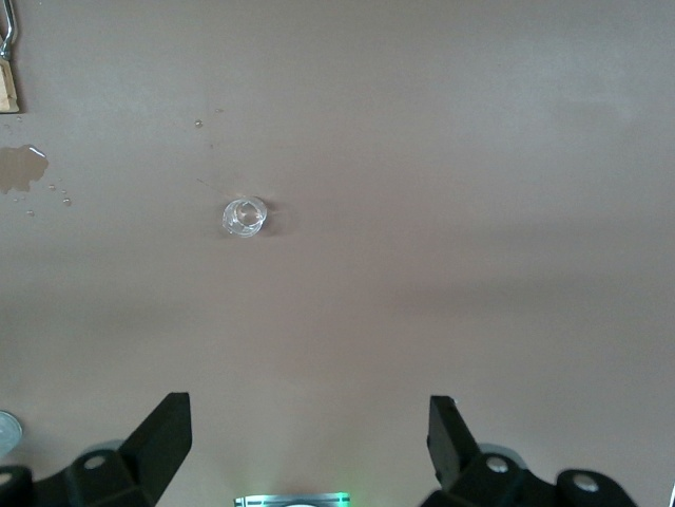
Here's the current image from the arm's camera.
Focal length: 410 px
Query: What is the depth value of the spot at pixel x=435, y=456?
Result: Approximately 0.141 m.
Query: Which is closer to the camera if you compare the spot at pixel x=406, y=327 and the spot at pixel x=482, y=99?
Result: The spot at pixel x=482, y=99.
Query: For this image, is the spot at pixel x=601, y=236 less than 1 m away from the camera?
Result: Yes.
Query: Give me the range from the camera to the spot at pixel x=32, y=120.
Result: Approximately 0.532 m.
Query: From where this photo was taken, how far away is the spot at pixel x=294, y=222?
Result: Approximately 0.578 m.
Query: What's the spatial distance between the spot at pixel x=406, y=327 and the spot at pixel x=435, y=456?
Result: Approximately 0.492 m.
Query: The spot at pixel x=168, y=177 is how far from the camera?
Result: Approximately 0.556 m.
